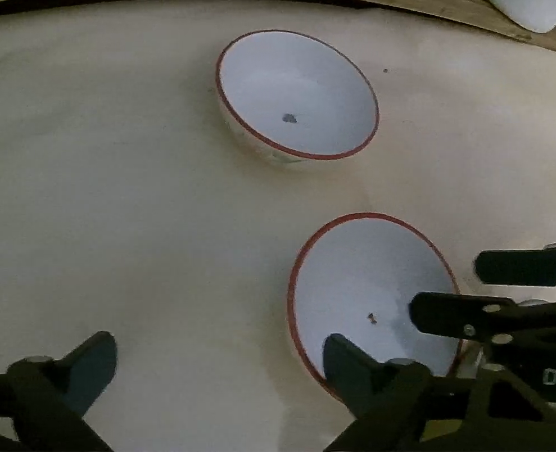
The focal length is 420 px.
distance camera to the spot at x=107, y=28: 22 centimeters
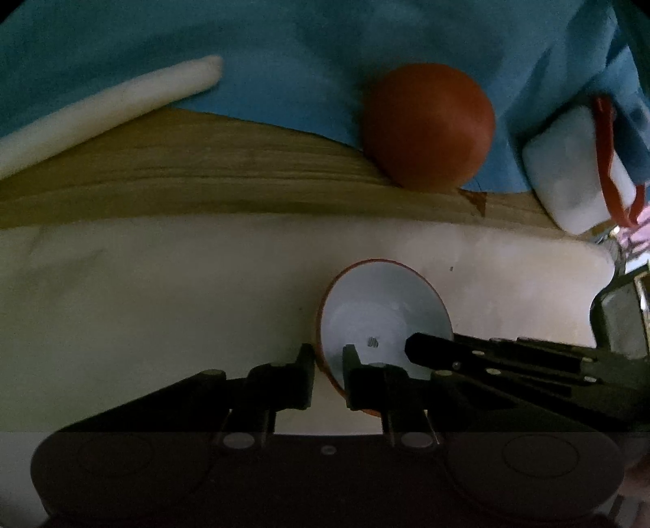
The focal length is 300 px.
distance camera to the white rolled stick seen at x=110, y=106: 10 centimeters
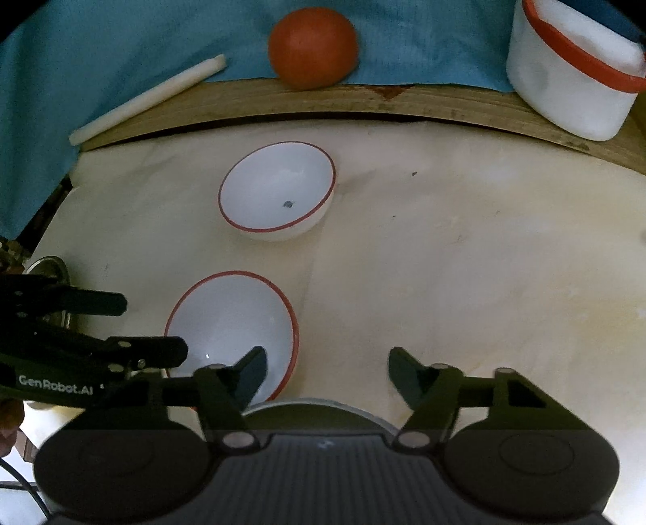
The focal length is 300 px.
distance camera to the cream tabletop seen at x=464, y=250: 19 centimeters
